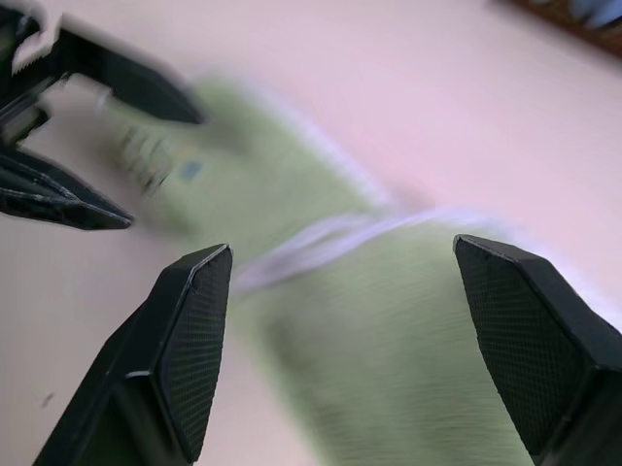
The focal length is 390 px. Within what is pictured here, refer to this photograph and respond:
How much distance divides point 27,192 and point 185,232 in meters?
0.081

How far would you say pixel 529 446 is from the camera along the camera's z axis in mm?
70

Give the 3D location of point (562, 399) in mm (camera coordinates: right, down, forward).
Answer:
(42, 27, 62)

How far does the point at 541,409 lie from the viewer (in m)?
0.066

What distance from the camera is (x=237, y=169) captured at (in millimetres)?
236

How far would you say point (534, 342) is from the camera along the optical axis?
6.8 centimetres

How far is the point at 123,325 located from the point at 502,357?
0.074 m

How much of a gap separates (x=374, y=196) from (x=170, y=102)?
12.0cm

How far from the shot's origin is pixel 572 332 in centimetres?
6.1

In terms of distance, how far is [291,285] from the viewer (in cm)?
18.3

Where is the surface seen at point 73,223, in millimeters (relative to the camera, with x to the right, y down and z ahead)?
(-88, -3, 144)

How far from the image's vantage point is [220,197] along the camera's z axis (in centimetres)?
22.2

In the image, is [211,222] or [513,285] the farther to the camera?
[211,222]

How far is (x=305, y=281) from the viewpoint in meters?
0.184

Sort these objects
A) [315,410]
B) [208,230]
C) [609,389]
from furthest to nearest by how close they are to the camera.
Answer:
[208,230]
[315,410]
[609,389]

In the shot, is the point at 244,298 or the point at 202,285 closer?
the point at 202,285

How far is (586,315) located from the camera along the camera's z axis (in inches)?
2.50

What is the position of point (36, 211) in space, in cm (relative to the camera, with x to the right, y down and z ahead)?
(-9.9, -0.8, 13.9)

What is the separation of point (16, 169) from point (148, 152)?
0.105 metres

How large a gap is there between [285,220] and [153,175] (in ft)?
0.288

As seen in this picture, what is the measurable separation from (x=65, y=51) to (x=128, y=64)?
32 millimetres

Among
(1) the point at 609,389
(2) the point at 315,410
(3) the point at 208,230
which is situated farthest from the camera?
(3) the point at 208,230

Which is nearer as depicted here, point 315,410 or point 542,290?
point 542,290
